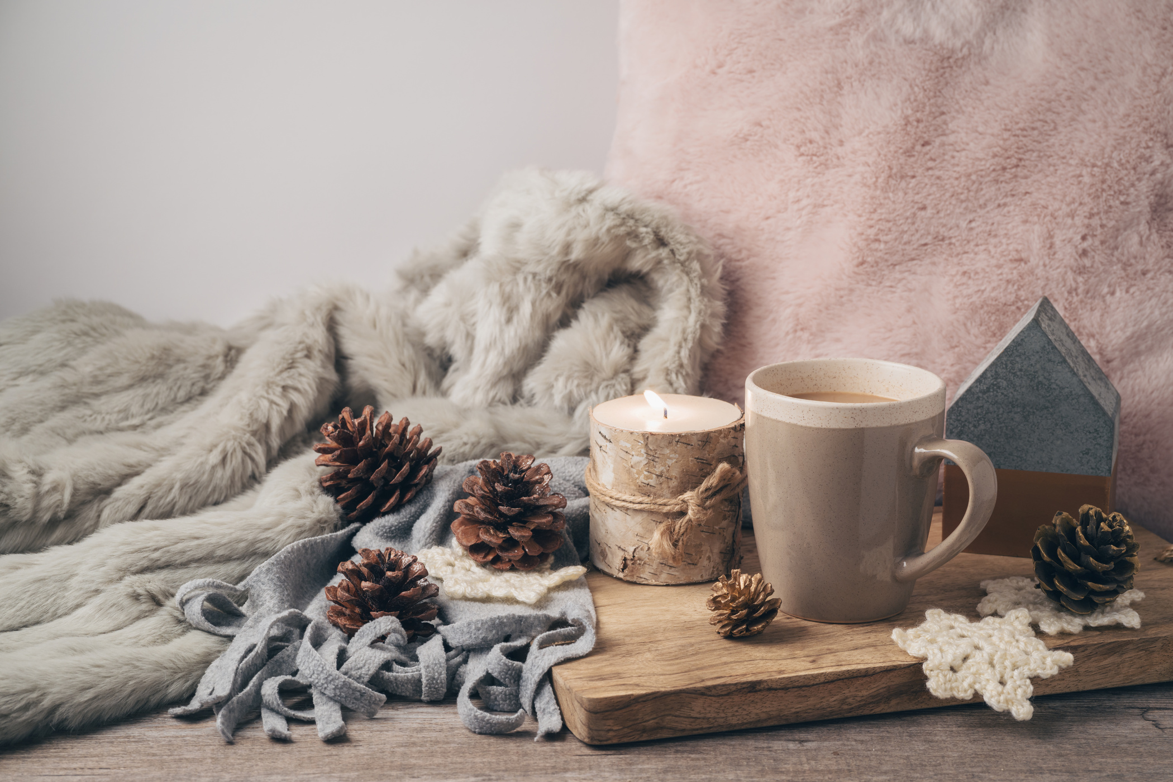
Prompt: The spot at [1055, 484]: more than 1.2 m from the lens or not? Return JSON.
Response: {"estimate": false}

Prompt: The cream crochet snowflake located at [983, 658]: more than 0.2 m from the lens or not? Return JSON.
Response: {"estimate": true}

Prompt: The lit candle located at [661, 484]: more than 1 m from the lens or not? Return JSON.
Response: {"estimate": false}

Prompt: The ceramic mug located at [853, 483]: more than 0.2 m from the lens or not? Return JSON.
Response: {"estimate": true}

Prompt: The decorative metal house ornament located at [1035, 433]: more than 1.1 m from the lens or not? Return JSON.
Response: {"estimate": false}

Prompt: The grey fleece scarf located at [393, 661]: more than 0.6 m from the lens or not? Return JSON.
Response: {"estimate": false}

